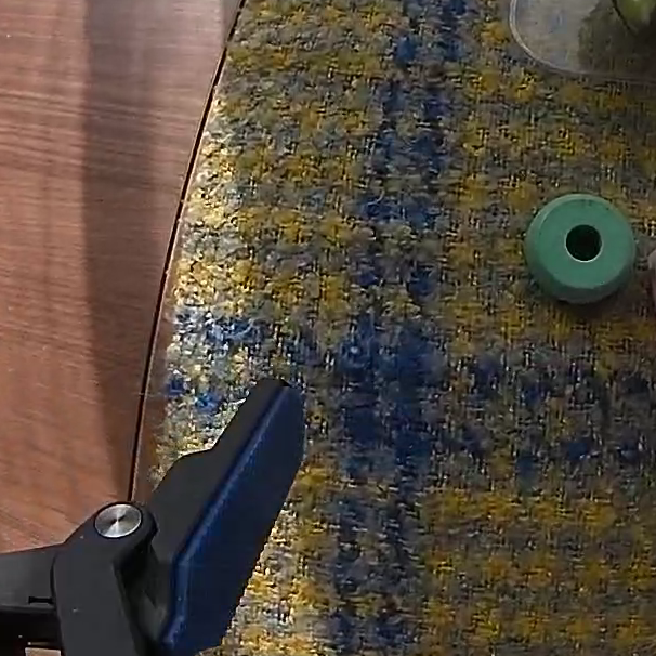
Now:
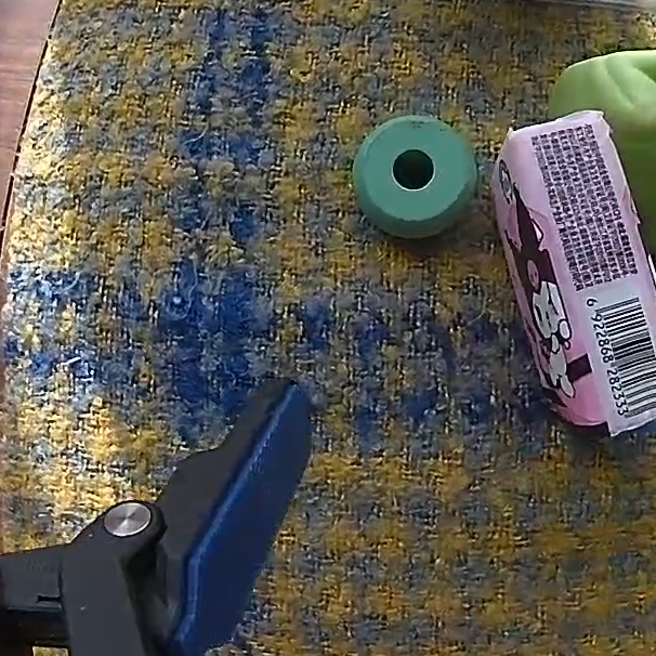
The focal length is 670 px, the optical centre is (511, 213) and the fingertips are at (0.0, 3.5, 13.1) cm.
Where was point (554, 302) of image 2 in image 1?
out of view
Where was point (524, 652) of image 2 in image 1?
out of view
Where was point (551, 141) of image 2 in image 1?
out of view
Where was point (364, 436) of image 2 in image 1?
[525, 477]
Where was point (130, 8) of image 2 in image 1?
[301, 71]
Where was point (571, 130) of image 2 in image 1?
out of view
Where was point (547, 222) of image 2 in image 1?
out of view
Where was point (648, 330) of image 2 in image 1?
out of view
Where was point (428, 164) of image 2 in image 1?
[596, 238]
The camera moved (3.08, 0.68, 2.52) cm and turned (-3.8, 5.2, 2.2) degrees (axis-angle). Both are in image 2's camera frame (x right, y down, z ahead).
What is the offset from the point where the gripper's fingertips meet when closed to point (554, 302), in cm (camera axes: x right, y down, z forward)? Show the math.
Match in image 1: out of view, so can't triangulate
Depth by eye ≈ 14.8 cm
Right of the camera = (x - centre x) * depth / focal length = (554 - 511) * 14.8 / 670 = 0.9 cm
Down from the camera = (y - centre y) * depth / focal length = (302 - 213) * 14.8 / 670 = 2.0 cm
From the fingertips = (right, down, depth) - fingertips = (0.9, 2.0, 14.8) - (0.0, 3.5, 13.1) = (0.9, -1.5, 1.7) cm
Would the fingertips close on that exact spot? no
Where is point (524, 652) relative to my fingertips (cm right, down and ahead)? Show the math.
Match in image 1: out of view, so can't triangulate
Depth by eye ≈ 17.2 cm
Right of the camera ≈ 0.4 cm
Down from the camera ≈ 13.3 cm
From the fingertips = (right, down, depth) - fingertips = (0.4, 13.3, 17.2) - (0.0, 3.5, 13.1) = (0.4, 9.8, 4.1) cm
Would the fingertips close on that exact spot? no
